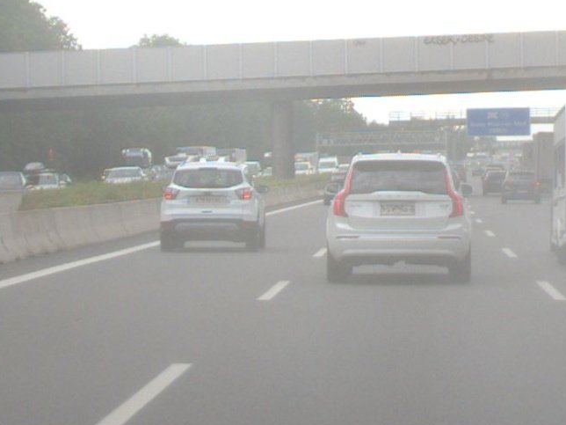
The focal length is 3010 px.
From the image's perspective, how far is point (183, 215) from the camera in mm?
54155

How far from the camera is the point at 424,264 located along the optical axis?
38.4m

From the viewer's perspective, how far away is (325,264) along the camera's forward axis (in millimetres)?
38507

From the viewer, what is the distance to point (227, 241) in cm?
5431

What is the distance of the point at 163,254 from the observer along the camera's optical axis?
56704 mm

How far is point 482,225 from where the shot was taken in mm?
38394

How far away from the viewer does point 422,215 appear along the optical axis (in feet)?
126

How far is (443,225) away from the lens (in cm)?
3831

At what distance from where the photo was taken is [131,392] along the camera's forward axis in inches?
844

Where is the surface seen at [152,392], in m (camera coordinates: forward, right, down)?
(21.32, -0.92, 1.25)
